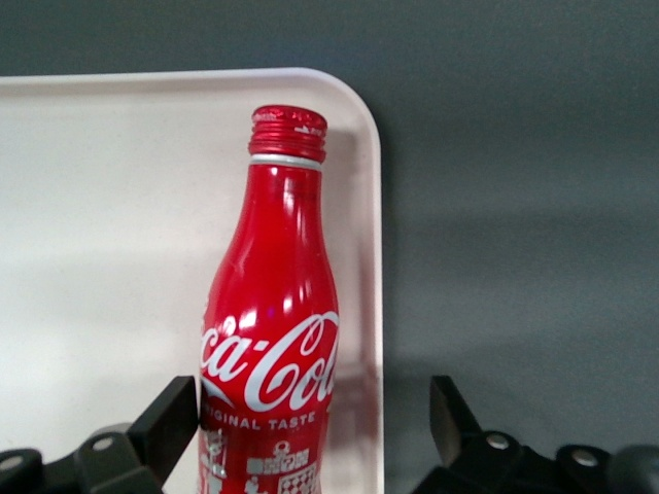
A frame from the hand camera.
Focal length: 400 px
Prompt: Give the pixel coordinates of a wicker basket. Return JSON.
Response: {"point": null}

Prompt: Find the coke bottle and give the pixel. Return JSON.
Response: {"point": [273, 351]}

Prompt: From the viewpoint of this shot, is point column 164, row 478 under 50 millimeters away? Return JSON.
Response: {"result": false}

